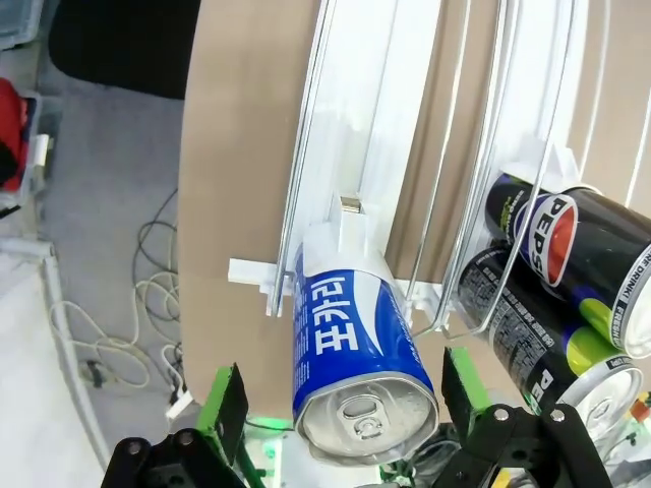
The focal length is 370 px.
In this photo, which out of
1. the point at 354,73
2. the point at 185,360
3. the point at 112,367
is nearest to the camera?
the point at 354,73

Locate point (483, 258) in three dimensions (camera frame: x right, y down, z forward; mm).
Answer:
(102, -3, 234)

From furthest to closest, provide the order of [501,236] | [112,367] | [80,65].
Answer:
[112,367], [80,65], [501,236]

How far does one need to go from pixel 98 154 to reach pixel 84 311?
0.640m

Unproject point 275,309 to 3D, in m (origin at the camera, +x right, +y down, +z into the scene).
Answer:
(-0.035, 0.029, 0.221)

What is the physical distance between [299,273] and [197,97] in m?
0.123

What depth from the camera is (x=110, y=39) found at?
0.546 m

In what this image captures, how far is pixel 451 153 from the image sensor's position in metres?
0.221

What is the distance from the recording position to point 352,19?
0.592ft

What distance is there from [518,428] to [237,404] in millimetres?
98

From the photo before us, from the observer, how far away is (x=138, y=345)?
1318 millimetres

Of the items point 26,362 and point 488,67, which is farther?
point 26,362

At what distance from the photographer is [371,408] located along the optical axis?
0.117m

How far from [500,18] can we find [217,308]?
280mm

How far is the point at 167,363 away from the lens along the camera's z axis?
1.330 m

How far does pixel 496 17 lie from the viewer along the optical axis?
183mm

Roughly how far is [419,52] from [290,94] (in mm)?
81

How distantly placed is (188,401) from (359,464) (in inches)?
58.55

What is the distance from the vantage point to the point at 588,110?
0.213 metres

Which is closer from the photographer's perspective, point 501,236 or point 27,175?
point 501,236

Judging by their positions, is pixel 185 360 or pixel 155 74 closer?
pixel 185 360

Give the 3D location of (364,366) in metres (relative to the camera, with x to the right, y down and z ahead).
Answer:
(0.010, 0.033, 0.114)

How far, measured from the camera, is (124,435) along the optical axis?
60.59 inches
